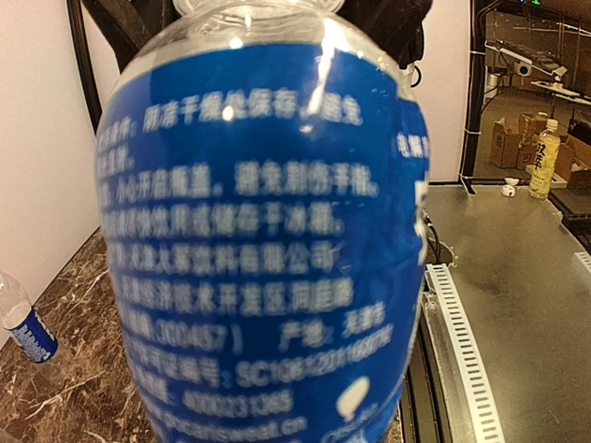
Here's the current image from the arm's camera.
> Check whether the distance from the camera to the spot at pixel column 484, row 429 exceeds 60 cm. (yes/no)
No
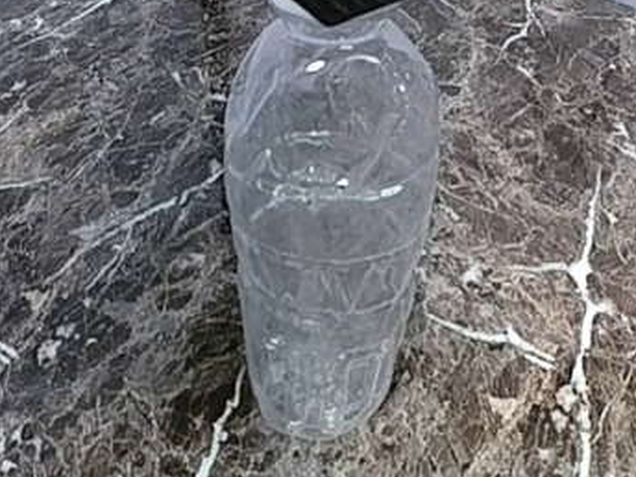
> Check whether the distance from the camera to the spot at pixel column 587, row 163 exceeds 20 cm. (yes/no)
Yes
